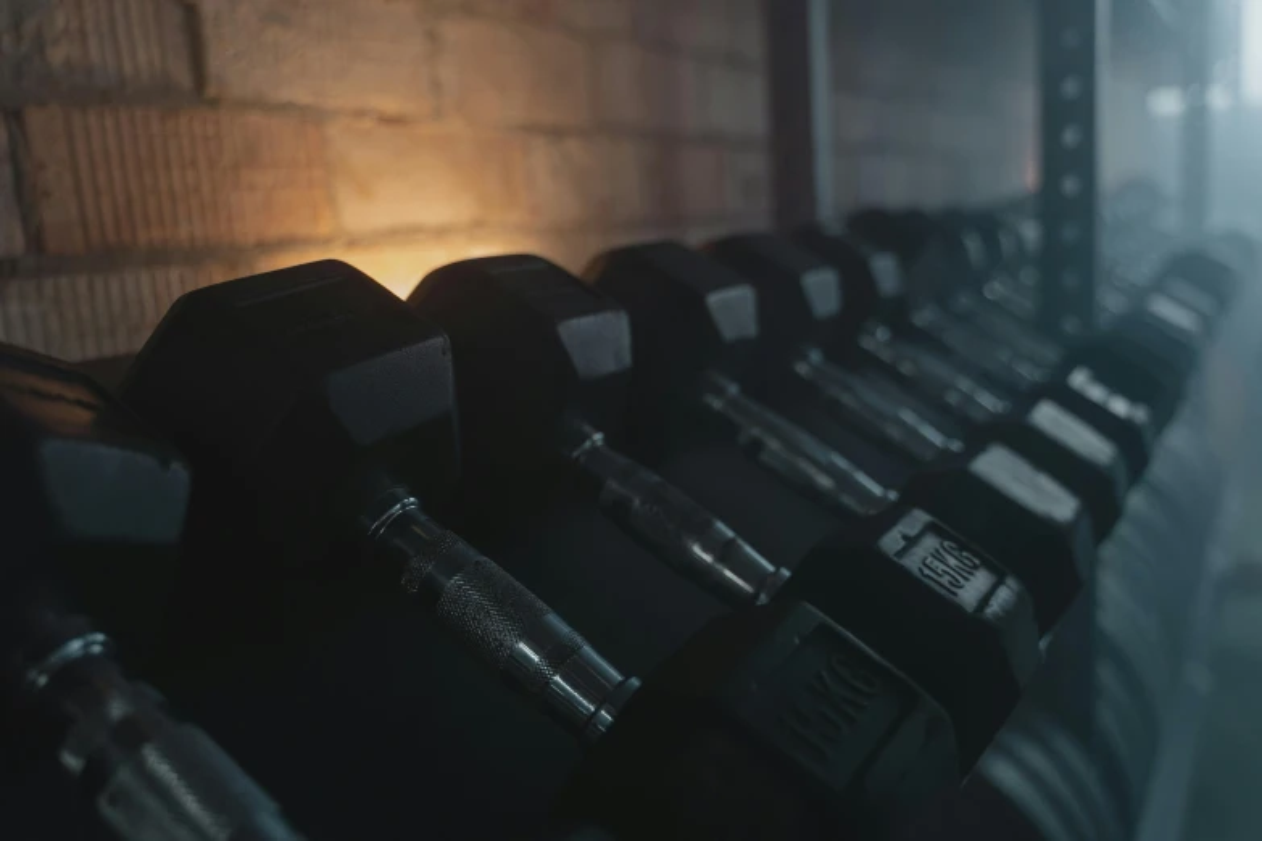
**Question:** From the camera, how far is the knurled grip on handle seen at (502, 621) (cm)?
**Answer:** Roughly 59.1 centimeters from the viewpoint.

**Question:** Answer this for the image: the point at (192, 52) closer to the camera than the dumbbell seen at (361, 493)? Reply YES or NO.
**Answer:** NO

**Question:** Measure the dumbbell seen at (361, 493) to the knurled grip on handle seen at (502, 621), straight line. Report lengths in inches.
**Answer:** It comes to 2.8 inches.

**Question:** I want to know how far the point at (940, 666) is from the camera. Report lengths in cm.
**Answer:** Estimated at 63.1 centimeters.

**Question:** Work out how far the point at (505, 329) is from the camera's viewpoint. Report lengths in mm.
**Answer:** Roughly 707 millimeters.

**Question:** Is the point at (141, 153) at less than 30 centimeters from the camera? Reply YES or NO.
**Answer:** NO

